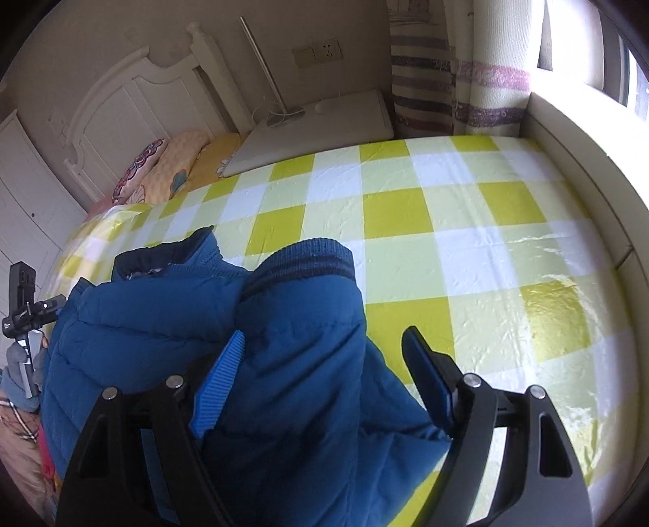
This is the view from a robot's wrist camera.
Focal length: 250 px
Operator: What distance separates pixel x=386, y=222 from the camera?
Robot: 0.214m
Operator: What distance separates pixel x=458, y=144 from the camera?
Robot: 0.247m
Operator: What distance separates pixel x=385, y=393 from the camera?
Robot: 0.127m
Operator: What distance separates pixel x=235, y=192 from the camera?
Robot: 0.308m
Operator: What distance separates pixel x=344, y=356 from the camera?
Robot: 0.128m
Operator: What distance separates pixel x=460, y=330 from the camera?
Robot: 0.150m
